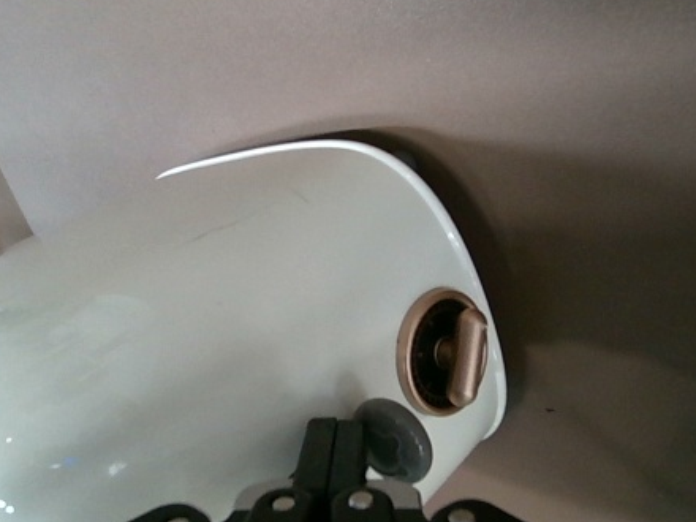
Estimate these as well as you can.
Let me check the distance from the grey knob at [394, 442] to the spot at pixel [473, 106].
106 millimeters
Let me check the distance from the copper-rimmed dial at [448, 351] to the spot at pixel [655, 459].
88 millimeters
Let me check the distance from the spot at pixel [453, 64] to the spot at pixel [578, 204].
59 millimeters
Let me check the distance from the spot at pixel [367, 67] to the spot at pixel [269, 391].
122 millimeters
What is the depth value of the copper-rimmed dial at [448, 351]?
188 millimeters
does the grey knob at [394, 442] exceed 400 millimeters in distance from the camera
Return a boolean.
false
